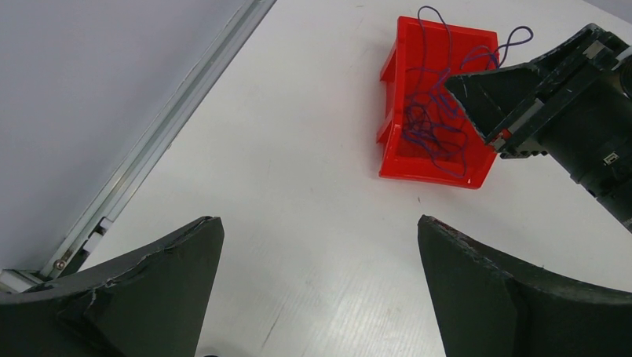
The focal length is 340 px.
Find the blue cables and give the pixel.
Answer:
[429, 125]

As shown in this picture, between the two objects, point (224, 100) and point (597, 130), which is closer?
point (597, 130)

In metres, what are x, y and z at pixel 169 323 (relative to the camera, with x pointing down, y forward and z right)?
(0.043, 0.100, -0.043)

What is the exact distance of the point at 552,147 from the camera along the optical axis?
235 millimetres

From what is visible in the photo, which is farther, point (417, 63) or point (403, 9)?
point (403, 9)

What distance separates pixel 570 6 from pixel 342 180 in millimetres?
466

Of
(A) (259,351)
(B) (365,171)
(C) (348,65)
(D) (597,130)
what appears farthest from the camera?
(C) (348,65)

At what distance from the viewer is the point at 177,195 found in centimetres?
39.3

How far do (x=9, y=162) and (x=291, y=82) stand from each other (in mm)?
299

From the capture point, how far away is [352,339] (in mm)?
359

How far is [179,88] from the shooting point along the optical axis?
0.45 m

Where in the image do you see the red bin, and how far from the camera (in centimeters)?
(396, 159), 37.3 centimeters

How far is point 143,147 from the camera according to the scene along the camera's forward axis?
41.5 centimetres

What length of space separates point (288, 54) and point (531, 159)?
0.35 meters

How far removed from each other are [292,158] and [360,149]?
8.5cm

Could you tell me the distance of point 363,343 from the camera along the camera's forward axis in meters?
0.36

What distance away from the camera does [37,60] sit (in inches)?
10.99

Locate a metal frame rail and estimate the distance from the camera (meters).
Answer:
[166, 123], 0.426 meters

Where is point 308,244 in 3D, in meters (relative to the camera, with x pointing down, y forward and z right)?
(0.074, 0.385, -0.008)

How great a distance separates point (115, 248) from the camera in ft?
1.22
